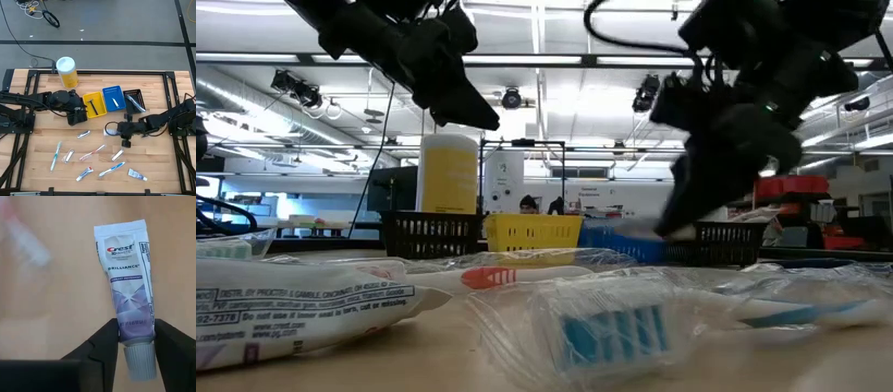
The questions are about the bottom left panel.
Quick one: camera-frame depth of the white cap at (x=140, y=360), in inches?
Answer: 4
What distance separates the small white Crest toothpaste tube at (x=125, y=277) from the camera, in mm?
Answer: 104
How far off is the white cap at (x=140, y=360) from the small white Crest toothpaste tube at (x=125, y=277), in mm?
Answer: 46
